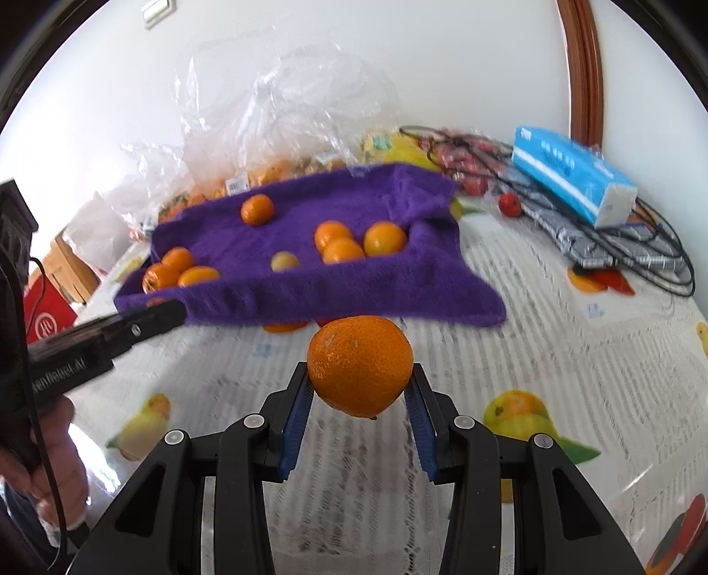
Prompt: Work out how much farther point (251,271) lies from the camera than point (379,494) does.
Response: 5.5 inches

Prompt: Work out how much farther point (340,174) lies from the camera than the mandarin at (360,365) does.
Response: 8.7 inches

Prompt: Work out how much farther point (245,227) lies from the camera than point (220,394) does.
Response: 6.3 inches

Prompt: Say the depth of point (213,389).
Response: 6.4 inches

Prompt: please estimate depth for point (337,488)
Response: 4.3 inches

